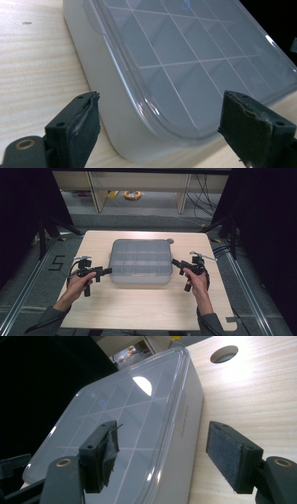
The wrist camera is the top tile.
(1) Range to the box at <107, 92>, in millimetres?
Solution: 156 millimetres
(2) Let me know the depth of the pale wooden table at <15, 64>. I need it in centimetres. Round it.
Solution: 17 centimetres
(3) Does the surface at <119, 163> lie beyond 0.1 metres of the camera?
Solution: yes
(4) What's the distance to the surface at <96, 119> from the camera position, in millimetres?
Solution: 91 millimetres
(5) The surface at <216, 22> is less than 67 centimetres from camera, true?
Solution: yes
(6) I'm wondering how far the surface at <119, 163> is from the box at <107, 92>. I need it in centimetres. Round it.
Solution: 7 centimetres
